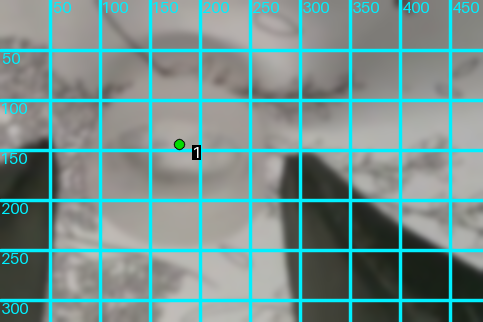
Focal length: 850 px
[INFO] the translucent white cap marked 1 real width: 3.4 cm.
